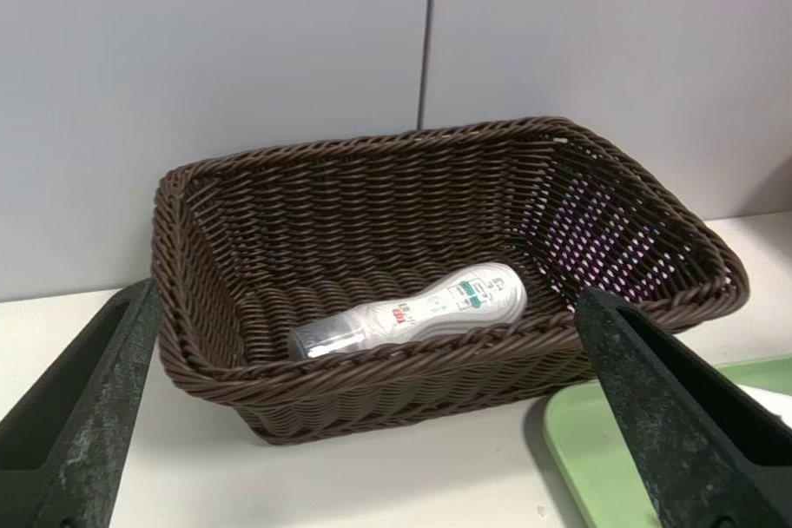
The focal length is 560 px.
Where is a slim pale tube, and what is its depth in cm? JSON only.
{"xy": [411, 313], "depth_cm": 33.5}
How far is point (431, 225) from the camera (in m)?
0.420
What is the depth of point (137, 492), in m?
0.314
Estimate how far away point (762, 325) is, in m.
0.389
